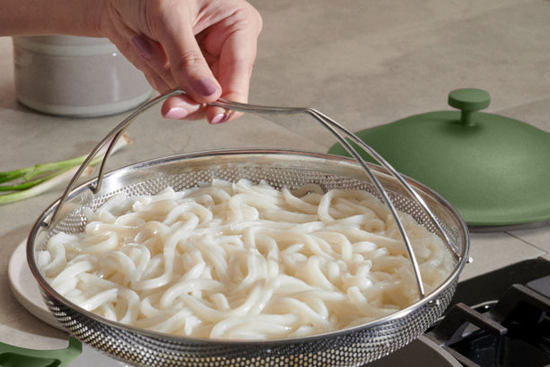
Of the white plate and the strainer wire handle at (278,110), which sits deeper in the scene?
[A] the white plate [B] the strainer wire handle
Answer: A
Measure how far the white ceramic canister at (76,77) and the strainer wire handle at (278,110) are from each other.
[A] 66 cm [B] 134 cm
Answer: A
